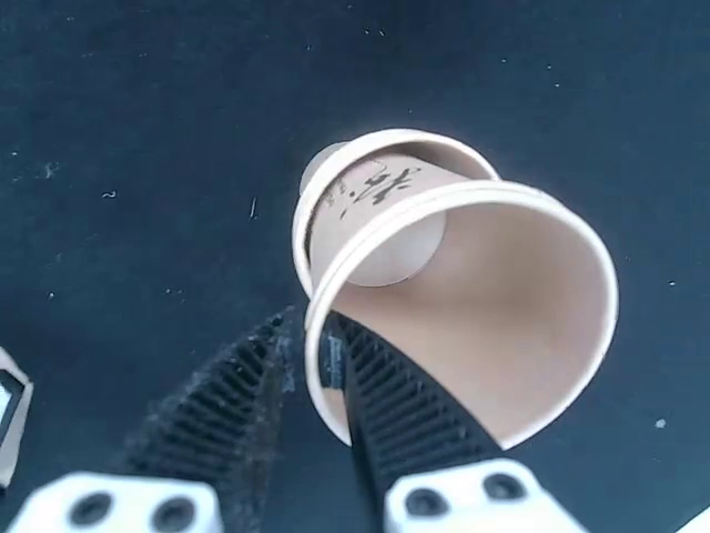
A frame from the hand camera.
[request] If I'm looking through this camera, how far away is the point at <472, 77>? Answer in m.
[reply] Approx. 0.259 m.
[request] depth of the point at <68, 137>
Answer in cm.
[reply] Approx. 21.5 cm.
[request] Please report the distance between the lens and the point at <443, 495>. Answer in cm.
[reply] Approx. 7.6 cm.
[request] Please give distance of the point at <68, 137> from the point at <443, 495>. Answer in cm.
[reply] Approx. 21.1 cm.
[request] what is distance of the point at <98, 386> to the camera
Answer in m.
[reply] Approx. 0.251 m.
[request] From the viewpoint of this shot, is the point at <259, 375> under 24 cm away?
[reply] Yep.
